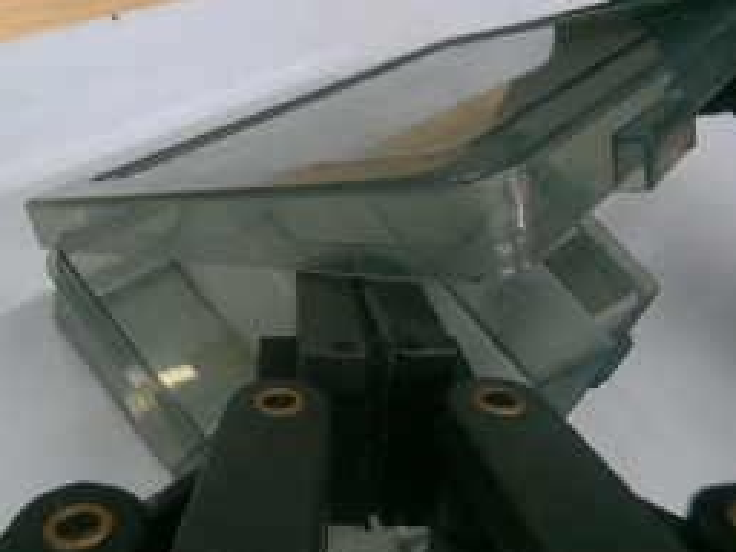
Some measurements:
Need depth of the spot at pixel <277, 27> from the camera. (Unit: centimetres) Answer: 31.1 centimetres
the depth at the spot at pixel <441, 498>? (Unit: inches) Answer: 3.1 inches
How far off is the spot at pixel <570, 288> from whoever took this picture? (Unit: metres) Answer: 0.272 metres
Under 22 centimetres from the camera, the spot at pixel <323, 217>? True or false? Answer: True
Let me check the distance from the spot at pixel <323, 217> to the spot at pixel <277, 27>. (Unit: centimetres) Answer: 24.9 centimetres
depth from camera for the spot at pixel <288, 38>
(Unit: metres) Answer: 0.311 metres
